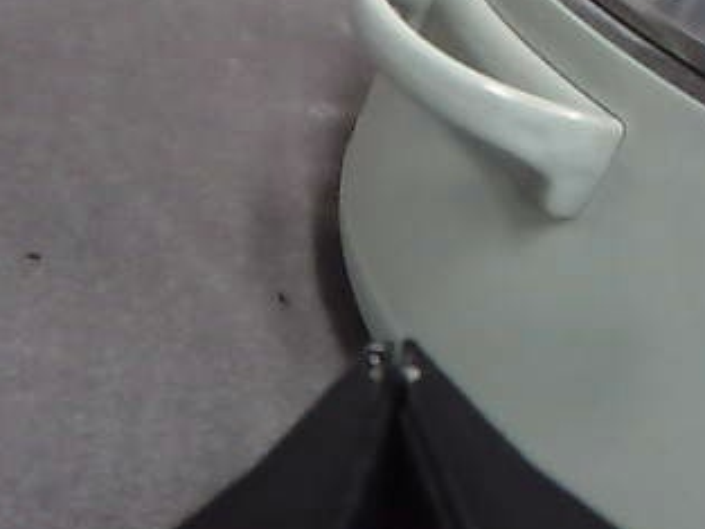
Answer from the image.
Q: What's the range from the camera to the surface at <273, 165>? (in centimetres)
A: roughly 36.7 cm
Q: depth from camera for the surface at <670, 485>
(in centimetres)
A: roughly 22.3 cm
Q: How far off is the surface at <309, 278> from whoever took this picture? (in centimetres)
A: roughly 32.7 cm
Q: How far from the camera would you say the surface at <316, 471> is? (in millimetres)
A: roughly 97 mm
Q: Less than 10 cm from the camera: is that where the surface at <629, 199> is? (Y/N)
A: N
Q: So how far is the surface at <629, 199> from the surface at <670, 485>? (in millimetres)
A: roughly 64 mm
